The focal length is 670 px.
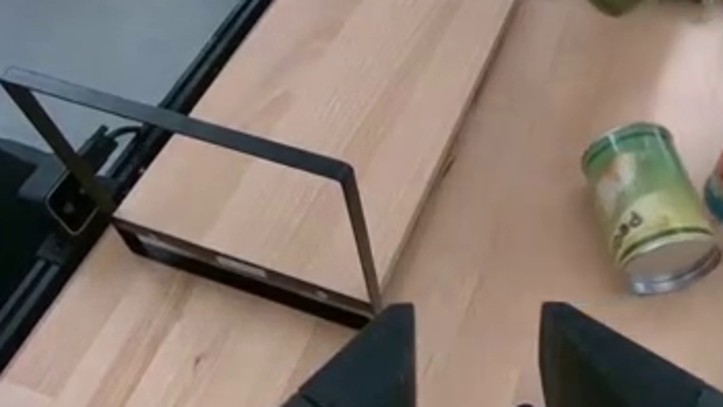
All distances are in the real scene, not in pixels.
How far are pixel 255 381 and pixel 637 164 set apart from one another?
0.289 meters

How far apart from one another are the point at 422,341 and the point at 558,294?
101 mm

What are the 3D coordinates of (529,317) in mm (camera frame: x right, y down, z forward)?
(115, 78, 446)

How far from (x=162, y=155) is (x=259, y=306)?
133 millimetres

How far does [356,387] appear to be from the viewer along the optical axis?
7.3cm

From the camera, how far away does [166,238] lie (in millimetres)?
466

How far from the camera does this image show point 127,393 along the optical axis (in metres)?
0.445

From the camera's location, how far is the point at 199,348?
458 millimetres

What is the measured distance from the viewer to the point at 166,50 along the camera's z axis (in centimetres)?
187.3

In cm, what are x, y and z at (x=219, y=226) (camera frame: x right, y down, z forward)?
(-9.4, 1.6, 46.1)

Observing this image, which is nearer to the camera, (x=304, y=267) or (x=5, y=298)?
(x=304, y=267)

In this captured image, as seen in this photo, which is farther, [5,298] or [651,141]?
[5,298]

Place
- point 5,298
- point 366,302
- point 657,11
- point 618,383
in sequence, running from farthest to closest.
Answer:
point 657,11
point 5,298
point 366,302
point 618,383

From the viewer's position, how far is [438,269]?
0.476 metres

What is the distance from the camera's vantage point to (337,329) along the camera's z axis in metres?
0.455

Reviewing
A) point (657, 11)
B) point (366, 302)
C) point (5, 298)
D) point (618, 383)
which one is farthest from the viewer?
point (657, 11)

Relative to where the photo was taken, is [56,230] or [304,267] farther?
[56,230]

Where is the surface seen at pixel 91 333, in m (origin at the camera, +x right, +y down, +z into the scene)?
(-0.184, 0.090, 0.474)

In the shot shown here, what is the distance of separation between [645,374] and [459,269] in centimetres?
40.2

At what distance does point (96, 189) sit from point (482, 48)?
1.010 ft

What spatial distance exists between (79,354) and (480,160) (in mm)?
322

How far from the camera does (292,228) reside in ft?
1.488

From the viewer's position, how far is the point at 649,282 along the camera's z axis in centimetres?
43.9
